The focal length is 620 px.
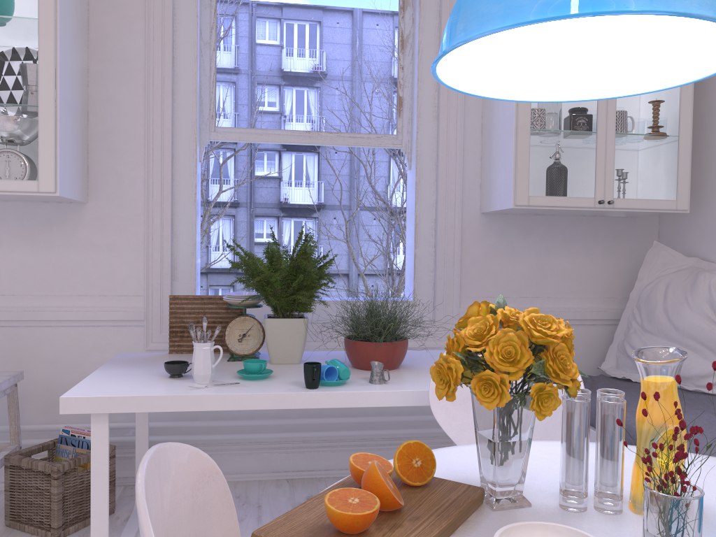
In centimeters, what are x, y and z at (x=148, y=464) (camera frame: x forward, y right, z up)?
(62, -21, -20)

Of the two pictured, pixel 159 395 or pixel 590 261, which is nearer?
pixel 159 395

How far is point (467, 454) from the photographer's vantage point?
130cm

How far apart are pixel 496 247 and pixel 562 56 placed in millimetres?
1634

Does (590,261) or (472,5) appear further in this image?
(590,261)

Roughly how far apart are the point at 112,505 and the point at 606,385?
81.9 inches

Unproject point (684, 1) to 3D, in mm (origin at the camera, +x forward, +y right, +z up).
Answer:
(931, 491, 401)

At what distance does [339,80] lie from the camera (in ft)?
9.89

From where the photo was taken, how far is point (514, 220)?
302cm

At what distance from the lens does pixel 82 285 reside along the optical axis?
107 inches

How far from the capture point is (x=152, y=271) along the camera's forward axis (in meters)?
2.77

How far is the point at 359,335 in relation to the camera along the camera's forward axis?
2.26 meters

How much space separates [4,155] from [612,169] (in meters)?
2.43

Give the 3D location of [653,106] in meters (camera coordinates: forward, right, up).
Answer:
(2.68, 1.28, 0.70)

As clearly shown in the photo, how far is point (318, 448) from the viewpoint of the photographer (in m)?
2.90

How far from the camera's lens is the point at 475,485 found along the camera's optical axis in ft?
3.71

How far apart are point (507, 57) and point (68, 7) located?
1864 mm

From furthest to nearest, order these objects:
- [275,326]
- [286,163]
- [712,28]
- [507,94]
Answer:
[286,163], [275,326], [507,94], [712,28]

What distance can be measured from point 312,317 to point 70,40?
5.03 ft

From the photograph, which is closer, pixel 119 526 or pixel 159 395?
pixel 159 395

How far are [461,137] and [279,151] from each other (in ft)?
11.4

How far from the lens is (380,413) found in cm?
295

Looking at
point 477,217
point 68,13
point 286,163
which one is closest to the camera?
point 68,13
